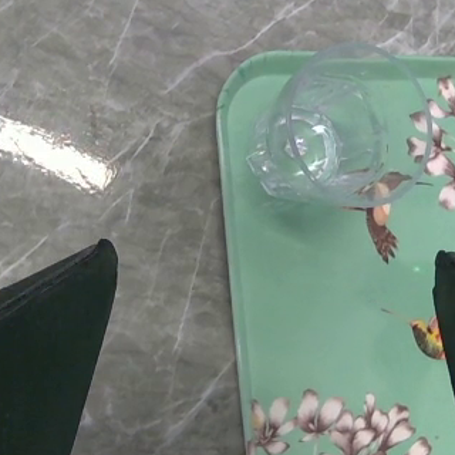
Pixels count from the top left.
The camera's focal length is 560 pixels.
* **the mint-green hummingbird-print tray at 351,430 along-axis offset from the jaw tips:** 3 cm
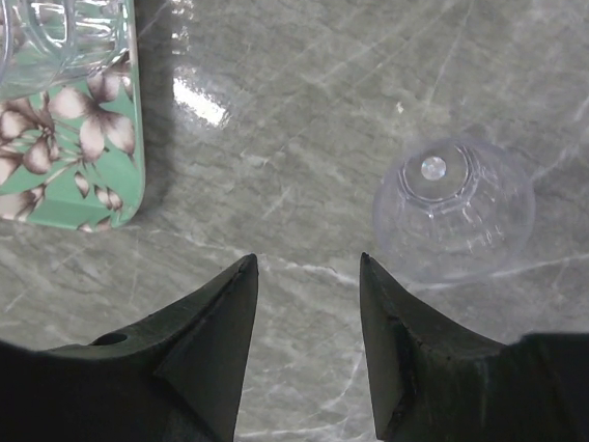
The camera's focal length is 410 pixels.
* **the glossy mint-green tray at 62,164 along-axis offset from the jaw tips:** 11 cm
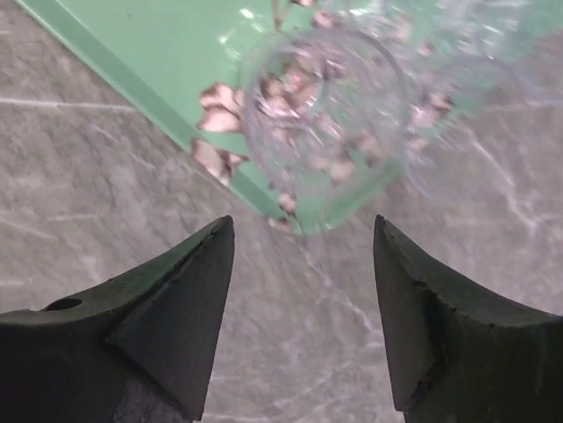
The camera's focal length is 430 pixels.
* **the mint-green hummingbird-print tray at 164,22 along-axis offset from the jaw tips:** 15 cm
